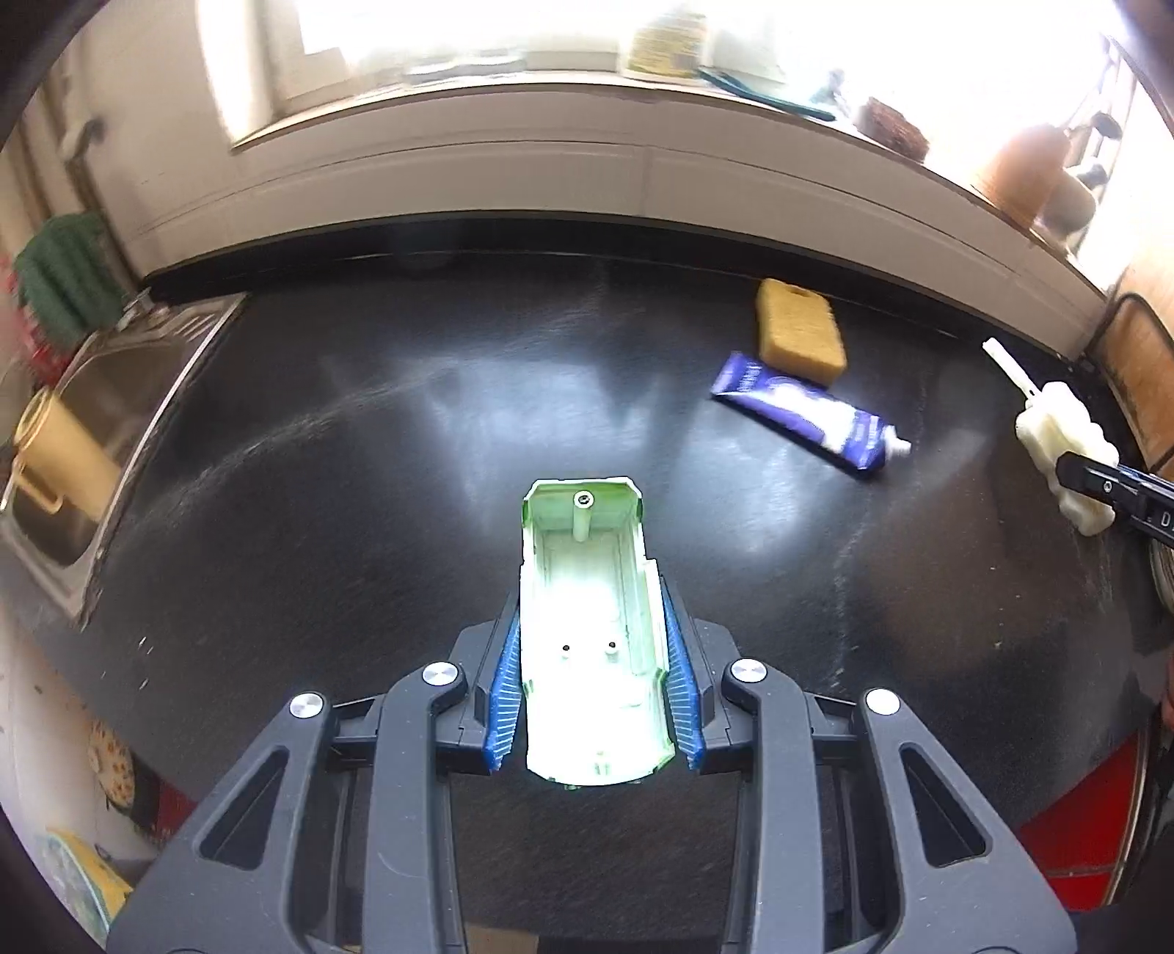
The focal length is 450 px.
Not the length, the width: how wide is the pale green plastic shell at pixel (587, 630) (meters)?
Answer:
0.033 meters
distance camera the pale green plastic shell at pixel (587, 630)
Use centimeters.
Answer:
10.7 centimeters
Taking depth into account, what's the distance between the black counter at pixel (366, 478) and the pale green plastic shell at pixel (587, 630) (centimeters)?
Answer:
21.2 centimeters
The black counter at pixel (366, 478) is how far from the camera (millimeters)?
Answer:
261 millimeters
